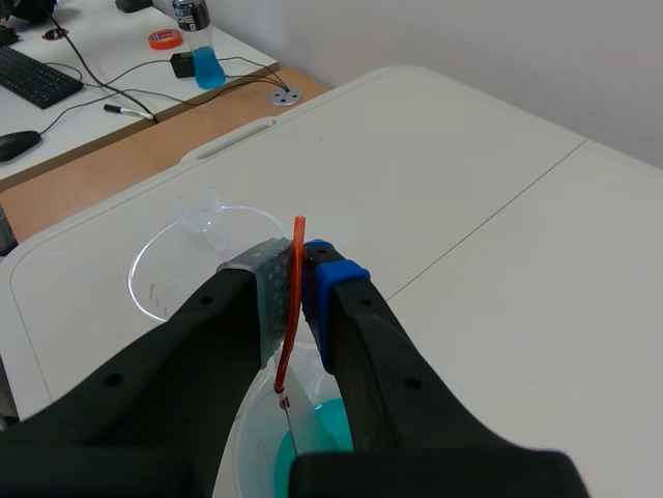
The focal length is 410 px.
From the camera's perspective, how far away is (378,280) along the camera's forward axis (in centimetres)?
32.9

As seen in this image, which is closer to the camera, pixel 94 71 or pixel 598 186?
pixel 598 186

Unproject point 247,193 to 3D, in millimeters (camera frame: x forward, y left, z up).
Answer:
(399, 89, 52)

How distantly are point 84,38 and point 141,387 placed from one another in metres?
1.450

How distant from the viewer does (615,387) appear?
265mm

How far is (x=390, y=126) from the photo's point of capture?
460 mm

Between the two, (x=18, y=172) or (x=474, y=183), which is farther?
(x=18, y=172)

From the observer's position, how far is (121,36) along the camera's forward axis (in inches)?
45.65

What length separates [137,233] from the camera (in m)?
0.370

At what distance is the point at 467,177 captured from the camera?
1.311 ft

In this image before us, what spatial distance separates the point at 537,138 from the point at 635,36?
18.3 cm

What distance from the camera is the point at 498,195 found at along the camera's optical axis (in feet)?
1.251

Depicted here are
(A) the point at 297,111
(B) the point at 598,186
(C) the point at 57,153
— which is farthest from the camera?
(C) the point at 57,153

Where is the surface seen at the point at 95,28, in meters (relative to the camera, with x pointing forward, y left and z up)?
(1.210, 0.732, 0.659)

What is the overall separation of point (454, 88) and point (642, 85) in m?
0.222

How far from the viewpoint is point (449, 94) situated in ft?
1.621

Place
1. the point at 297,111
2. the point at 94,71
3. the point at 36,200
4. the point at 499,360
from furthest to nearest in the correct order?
the point at 94,71
the point at 36,200
the point at 297,111
the point at 499,360

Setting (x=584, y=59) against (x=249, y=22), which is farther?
(x=249, y=22)

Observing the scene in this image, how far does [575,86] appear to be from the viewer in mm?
538

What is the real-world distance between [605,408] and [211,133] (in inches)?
31.79

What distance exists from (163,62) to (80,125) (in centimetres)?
28.9

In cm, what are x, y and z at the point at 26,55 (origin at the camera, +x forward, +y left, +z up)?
(111.4, 86.7, 53.2)

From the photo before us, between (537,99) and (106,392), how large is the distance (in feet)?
2.181
